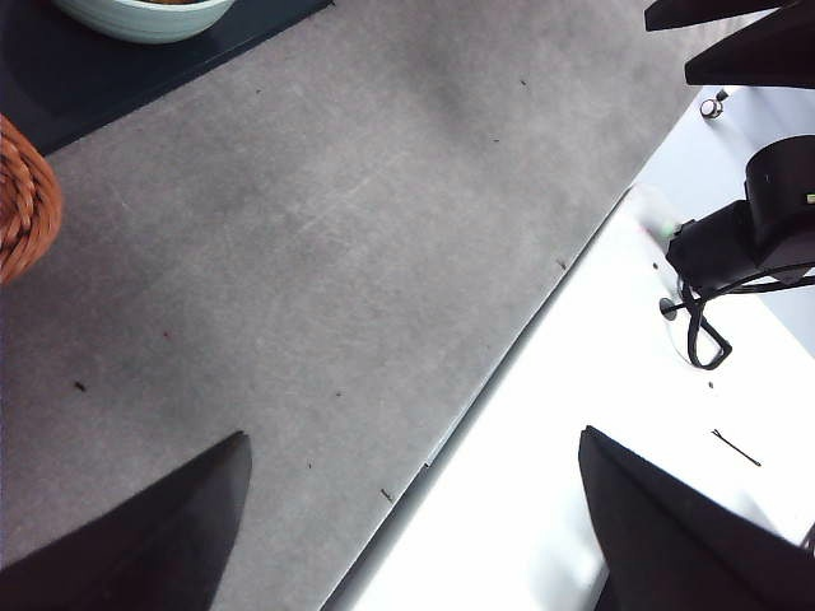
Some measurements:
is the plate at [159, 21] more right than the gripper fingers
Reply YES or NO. NO
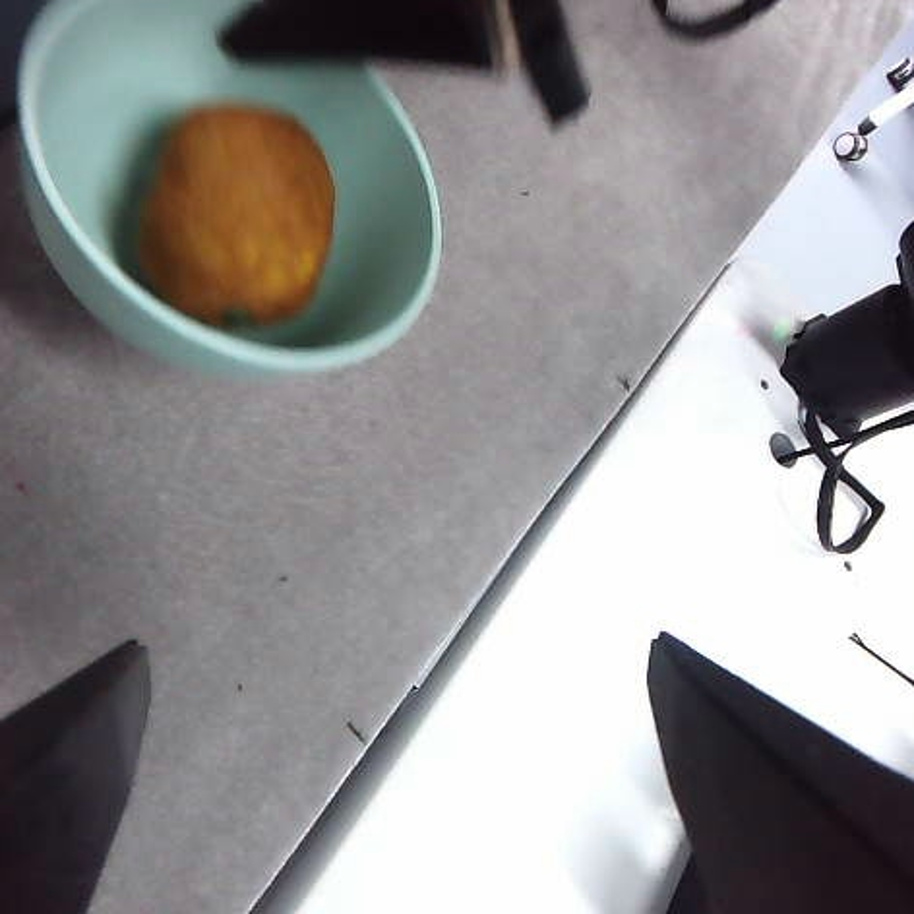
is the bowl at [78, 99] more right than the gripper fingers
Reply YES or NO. NO
